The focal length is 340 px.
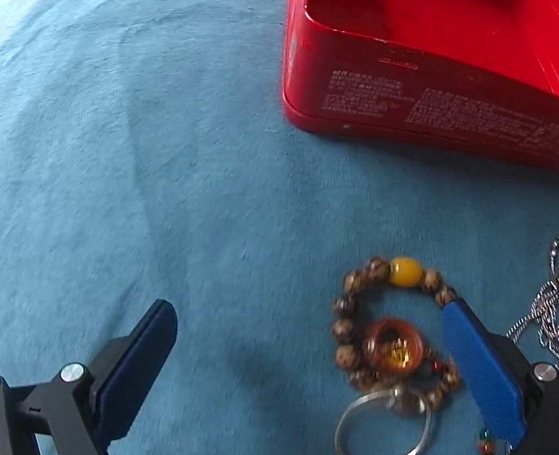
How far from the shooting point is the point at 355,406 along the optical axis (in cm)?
13.5

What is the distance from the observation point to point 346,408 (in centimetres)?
13.4

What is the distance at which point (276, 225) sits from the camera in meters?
0.156

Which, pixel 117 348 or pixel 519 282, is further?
pixel 519 282

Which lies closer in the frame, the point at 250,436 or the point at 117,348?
the point at 117,348

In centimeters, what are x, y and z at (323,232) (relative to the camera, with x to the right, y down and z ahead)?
(2.1, 0.2, 15.8)

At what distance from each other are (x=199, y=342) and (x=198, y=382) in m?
0.018

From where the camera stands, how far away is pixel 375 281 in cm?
15.1

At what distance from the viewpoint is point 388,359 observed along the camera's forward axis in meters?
0.140

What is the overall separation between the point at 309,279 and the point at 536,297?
14.2cm

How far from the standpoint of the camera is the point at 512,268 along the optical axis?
0.529ft

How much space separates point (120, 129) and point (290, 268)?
0.117 metres

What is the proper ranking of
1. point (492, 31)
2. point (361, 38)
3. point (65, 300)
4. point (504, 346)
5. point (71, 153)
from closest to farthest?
point (504, 346) < point (361, 38) < point (65, 300) < point (71, 153) < point (492, 31)

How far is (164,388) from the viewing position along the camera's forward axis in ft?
0.427

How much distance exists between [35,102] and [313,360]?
22.5 centimetres

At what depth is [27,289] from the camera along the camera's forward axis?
13.4cm

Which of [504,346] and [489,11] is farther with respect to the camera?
[489,11]

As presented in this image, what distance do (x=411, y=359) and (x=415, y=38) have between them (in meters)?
0.220

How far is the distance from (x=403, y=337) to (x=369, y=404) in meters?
0.036

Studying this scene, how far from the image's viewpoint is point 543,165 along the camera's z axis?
18.4 centimetres

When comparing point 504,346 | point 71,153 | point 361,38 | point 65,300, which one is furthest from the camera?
point 71,153

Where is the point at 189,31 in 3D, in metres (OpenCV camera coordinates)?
(-0.063, -0.128, 0.190)

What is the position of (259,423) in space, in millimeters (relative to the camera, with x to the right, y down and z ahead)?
(-11, 86, 130)
